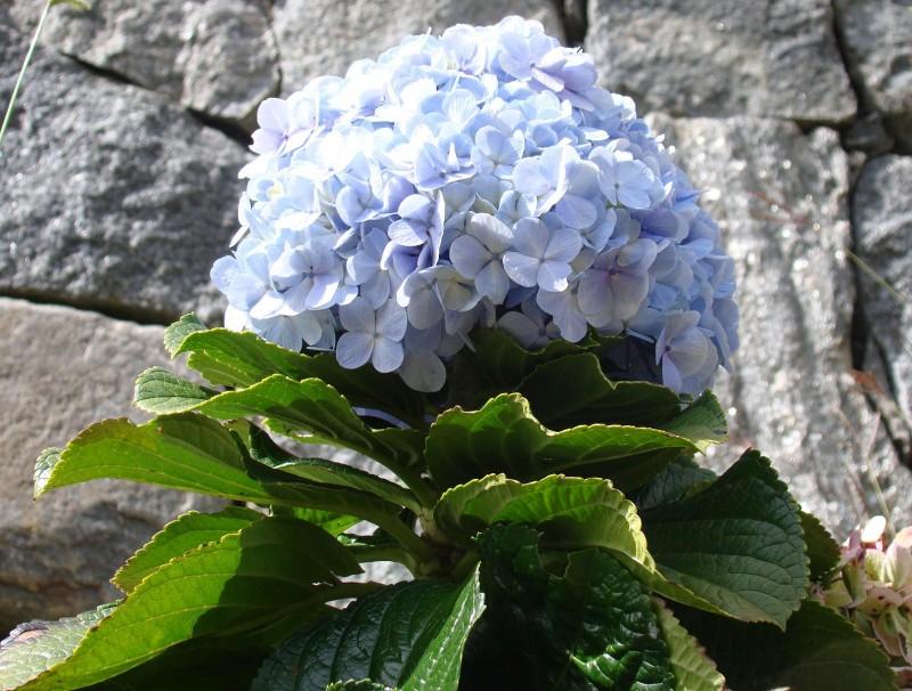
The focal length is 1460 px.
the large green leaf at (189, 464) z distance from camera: 55.4 cm
